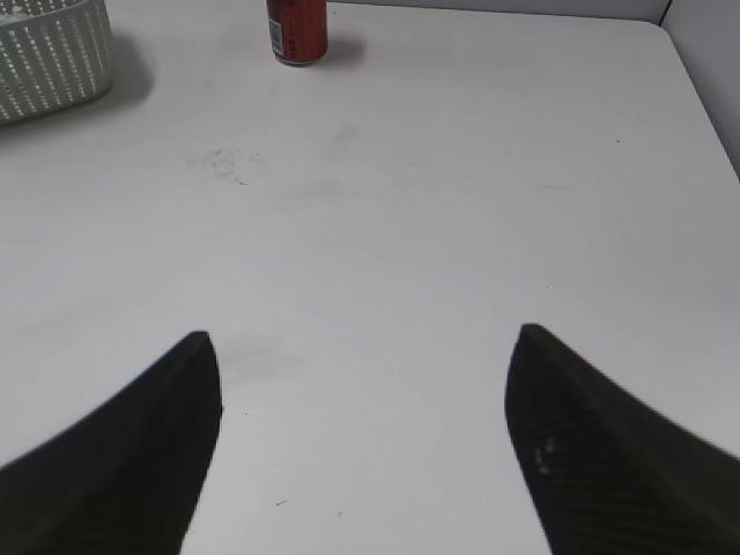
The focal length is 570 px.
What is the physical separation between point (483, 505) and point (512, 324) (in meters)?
0.12

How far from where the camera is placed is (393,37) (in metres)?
0.60

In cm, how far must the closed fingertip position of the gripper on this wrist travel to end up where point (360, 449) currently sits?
21.7

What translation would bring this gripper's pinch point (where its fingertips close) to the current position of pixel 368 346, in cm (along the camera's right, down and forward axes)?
(-0.2, 3.2, 24.2)

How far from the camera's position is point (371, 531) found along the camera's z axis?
29.4 cm

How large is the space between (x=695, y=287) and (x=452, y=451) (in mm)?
214

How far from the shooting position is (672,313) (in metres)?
0.38

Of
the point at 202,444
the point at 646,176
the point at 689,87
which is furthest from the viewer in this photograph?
the point at 689,87

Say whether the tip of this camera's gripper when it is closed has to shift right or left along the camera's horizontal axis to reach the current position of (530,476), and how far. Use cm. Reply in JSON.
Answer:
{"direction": "right", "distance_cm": 3.2}

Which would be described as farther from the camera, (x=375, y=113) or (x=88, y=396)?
(x=375, y=113)

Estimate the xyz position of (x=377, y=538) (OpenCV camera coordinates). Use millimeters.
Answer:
(3, 144, 292)

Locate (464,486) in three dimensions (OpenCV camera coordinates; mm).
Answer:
(50, 125, 309)

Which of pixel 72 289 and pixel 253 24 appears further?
pixel 253 24

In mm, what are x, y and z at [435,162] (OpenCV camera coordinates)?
(53, -79, 476)

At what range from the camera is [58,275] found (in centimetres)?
39.2

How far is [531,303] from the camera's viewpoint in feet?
1.27

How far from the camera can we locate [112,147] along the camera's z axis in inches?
18.82

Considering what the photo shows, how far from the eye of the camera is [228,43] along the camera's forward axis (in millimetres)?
582

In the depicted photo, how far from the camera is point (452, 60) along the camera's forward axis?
0.57 metres

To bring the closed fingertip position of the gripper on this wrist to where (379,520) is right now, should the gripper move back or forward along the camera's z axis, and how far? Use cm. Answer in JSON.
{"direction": "forward", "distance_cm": 17.6}

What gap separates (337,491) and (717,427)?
0.733 ft

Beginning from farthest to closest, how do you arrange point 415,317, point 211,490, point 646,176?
point 646,176 → point 415,317 → point 211,490

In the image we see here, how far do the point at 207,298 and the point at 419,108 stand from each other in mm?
266

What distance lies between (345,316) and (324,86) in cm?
26.2

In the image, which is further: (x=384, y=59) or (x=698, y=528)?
(x=384, y=59)

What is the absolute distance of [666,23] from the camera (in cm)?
63.3

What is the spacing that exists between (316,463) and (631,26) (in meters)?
0.57
